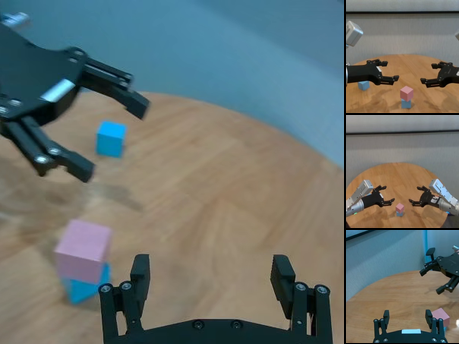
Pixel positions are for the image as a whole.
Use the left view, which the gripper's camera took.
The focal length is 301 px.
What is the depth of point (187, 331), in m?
0.11
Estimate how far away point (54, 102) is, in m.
0.21
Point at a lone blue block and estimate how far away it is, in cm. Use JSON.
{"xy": [111, 139], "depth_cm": 35.9}
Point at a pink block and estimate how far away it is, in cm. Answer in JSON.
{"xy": [83, 249], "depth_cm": 20.1}
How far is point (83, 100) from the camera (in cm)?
45.8
